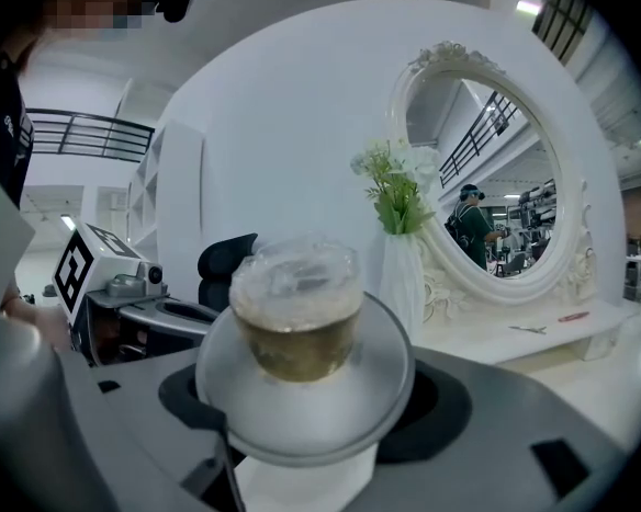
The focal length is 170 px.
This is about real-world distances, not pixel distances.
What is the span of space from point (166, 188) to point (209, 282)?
21.06 inches

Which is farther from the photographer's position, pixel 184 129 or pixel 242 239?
pixel 184 129

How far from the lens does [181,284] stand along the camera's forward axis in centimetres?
65.4

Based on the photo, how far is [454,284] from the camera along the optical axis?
0.972 ft

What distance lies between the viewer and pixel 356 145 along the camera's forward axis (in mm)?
429

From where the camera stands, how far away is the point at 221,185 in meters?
0.690

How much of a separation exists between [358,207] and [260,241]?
372mm

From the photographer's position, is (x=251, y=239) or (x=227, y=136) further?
(x=227, y=136)

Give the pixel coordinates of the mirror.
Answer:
(496, 183)

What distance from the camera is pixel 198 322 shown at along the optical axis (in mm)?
103

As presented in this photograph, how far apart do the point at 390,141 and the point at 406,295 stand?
8.74 inches

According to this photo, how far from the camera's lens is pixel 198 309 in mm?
140

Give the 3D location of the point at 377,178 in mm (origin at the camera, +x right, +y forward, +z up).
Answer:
(84, 226, 115)

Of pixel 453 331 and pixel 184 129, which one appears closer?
pixel 453 331

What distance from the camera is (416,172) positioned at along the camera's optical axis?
17.5 centimetres

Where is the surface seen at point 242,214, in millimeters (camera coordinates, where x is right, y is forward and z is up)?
(-325, 634, 175)

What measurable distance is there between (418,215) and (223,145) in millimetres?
941

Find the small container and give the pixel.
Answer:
(295, 303)

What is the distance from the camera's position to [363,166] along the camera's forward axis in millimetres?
233
